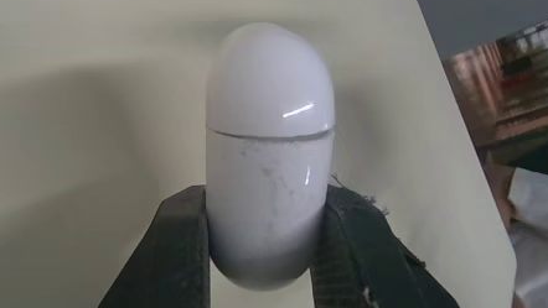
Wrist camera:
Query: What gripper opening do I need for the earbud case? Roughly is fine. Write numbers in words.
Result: Two centimetres
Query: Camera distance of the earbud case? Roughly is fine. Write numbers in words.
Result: Seven centimetres
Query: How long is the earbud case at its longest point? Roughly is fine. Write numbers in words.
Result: Four centimetres
